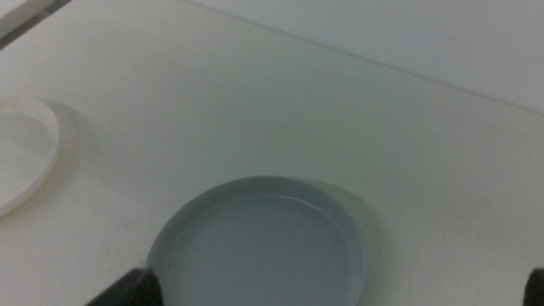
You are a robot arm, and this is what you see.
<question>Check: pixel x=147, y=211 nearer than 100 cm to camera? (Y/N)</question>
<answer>Y.</answer>
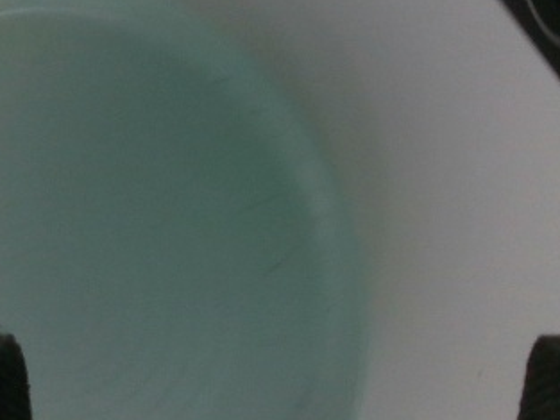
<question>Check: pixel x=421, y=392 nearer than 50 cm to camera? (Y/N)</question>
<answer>Y.</answer>
